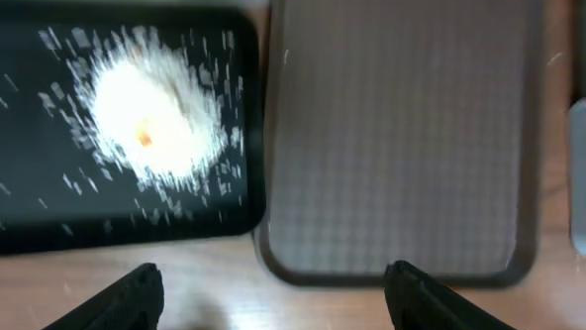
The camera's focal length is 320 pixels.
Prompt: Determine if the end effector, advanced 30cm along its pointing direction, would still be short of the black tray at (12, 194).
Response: No

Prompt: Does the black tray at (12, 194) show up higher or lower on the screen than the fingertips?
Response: Higher

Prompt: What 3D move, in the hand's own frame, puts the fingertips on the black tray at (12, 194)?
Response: 20.5cm left, 5.9cm down, 14.4cm forward

